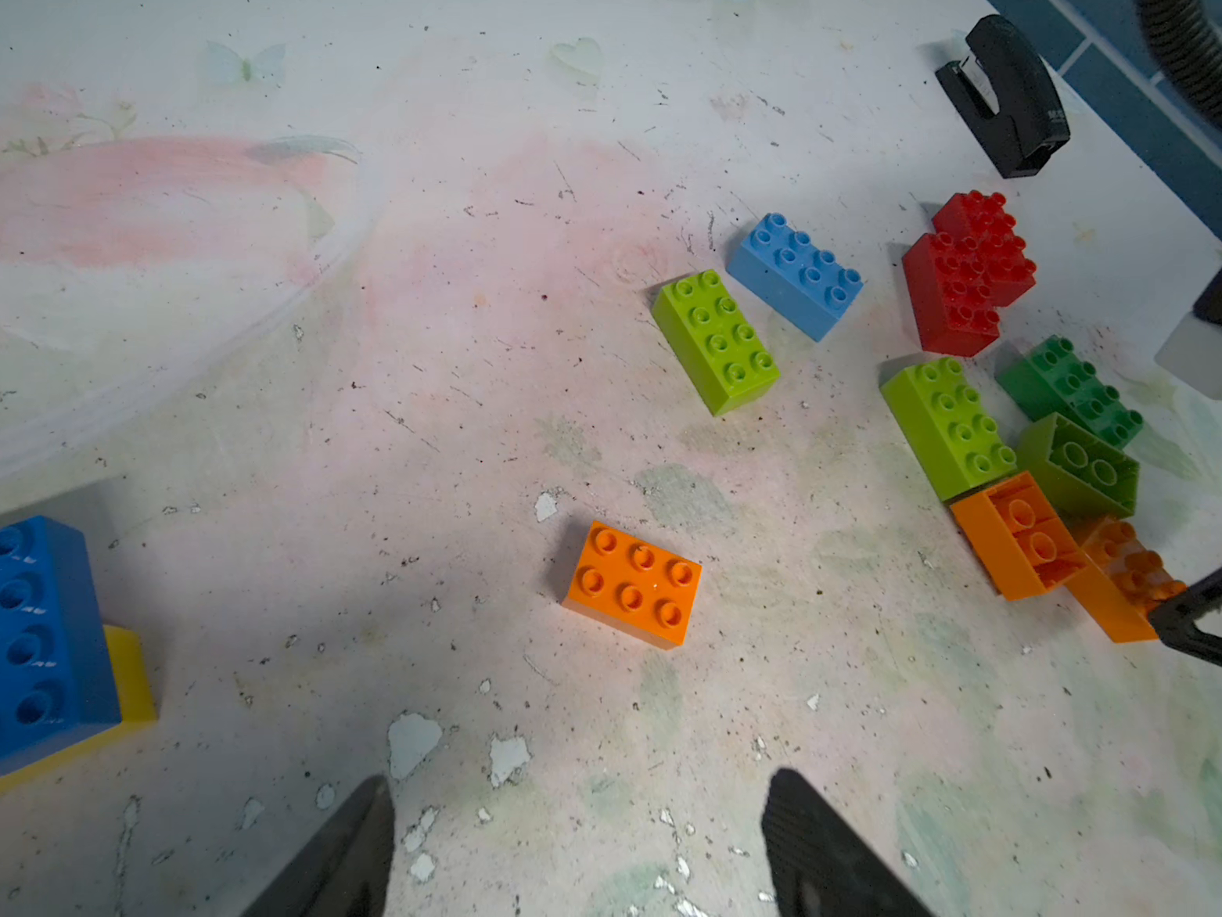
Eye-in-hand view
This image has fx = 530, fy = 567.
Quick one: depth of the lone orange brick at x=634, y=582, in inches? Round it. Somewhere near 8 in.
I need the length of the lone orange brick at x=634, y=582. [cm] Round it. Maybe 5 cm.
